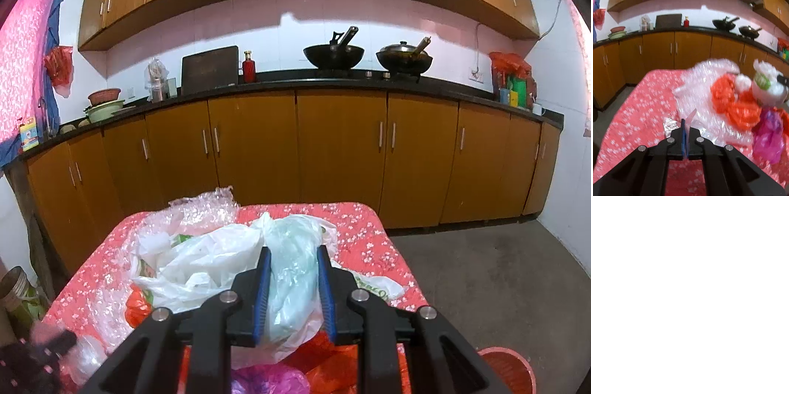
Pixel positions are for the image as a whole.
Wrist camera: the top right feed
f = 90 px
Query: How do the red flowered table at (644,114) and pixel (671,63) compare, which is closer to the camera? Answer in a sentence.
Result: Between the red flowered table at (644,114) and pixel (671,63), the one more in the foreground is the red flowered table at (644,114).
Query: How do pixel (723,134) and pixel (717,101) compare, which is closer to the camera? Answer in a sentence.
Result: Between pixel (723,134) and pixel (717,101), the one more in the foreground is pixel (723,134).
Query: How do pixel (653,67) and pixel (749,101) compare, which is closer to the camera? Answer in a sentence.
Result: Between pixel (653,67) and pixel (749,101), the one more in the foreground is pixel (749,101).
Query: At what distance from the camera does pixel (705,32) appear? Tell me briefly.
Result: From the lens, pixel (705,32) is about 743 millimeters away.
